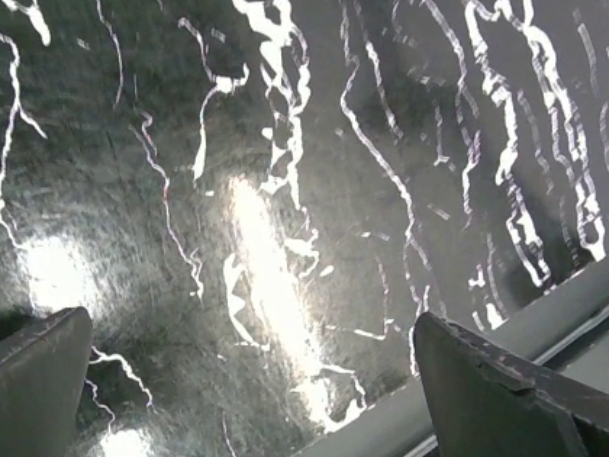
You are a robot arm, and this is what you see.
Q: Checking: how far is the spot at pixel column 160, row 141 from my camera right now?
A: It's 203 mm away.
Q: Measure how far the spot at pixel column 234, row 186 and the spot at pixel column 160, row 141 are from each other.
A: My estimate is 33 mm.
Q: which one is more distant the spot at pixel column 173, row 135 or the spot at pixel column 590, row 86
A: The spot at pixel column 590, row 86 is deeper.
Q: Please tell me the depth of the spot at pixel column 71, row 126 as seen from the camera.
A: The depth is 186 mm.
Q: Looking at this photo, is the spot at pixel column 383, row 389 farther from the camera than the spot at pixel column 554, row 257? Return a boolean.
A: False
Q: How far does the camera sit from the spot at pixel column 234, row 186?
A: Depth: 219 mm.
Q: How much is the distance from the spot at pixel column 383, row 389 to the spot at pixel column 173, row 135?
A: Around 141 mm, point to point.
